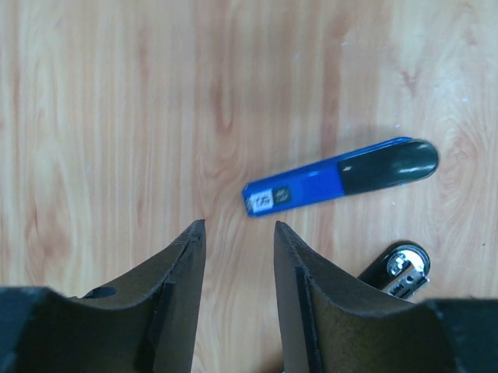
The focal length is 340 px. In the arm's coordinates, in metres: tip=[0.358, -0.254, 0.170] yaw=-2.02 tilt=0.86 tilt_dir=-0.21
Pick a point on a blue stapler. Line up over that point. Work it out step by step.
Blue stapler: at (395, 162)
Spot straight below the gripper: (278, 203)
Error right in the picture ≈ 0.081 m
Error up in the picture ≈ 0.033 m
Picture right, in the arm's axes = (cos(yaw), sin(yaw)) = (cos(-2.02), sin(-2.02)) = (-0.434, -0.901)
Picture up, in the arm's axes = (-sin(yaw), cos(yaw)) = (0.901, -0.434)
Move = error right × picture right + error up × picture up = 0.081 × (-0.434, -0.901) + 0.033 × (0.901, -0.434) = (-0.005, -0.087) m
New position = tip + move = (0.358, -0.254) + (-0.005, -0.087) = (0.353, -0.341) m
Length of the move = √((-0.005)² + (-0.087)²) = 0.087 m
Lined up already (within 0.02 m)? 0.087 ≥ 0.02, so no
